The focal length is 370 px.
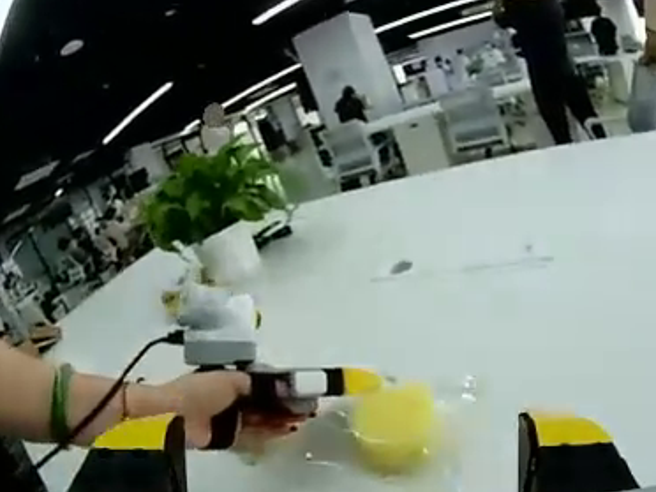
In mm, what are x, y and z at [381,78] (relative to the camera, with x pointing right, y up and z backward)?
(792, 2576, -5255)

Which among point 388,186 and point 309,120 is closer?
point 388,186

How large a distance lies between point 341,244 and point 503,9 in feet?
7.772

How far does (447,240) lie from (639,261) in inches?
13.44

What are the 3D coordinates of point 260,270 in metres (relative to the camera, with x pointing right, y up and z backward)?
(-0.163, -0.059, -0.883)

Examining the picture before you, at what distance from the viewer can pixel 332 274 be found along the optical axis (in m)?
0.699

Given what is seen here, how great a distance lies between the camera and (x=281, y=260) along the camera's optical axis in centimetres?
89.4

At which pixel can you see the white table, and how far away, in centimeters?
[632, 279], 33.1 centimeters

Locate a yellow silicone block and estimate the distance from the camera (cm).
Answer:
(395, 425), 27.3 cm

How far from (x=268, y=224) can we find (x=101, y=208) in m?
5.494

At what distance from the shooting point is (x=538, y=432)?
0.246ft

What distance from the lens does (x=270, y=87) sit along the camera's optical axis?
5.305 m

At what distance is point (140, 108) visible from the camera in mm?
4815

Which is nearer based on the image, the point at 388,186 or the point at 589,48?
the point at 388,186

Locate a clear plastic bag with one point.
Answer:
(441,408)

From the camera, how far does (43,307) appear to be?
4.350 metres

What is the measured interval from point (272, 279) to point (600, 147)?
0.889m

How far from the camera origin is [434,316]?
45.4cm

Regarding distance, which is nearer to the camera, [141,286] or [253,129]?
[141,286]

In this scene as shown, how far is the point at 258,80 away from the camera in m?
5.267

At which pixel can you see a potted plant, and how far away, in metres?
[207,201], 0.761 metres
